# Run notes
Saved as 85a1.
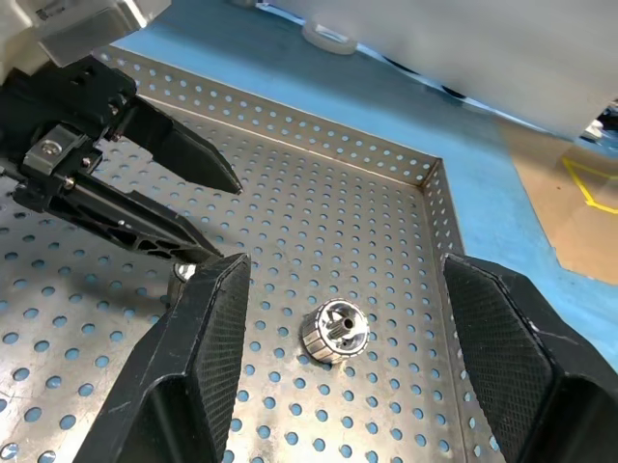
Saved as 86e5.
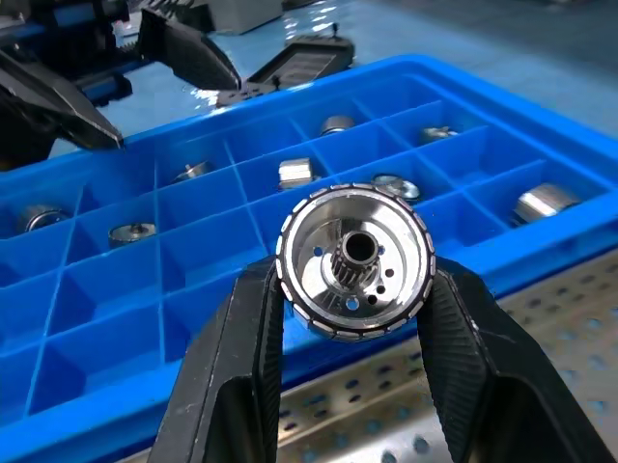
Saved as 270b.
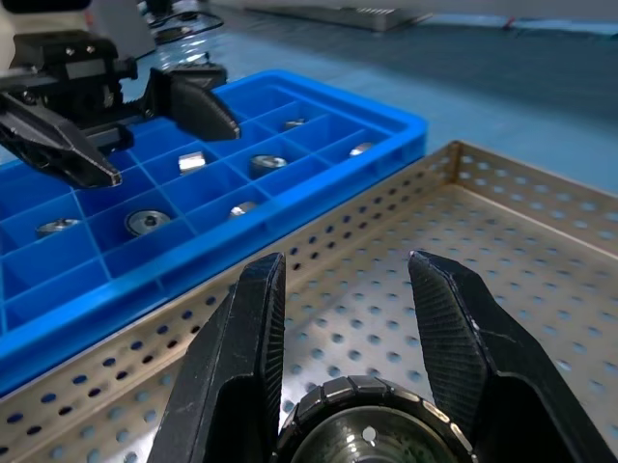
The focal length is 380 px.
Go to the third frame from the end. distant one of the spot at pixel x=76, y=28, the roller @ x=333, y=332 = The roller @ x=333, y=332
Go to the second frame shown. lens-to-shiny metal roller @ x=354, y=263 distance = 3.2 inches
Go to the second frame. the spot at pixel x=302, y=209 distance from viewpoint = 3.5 inches
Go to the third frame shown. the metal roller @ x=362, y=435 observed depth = 2.6 inches
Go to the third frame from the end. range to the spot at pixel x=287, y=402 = 8.1 inches
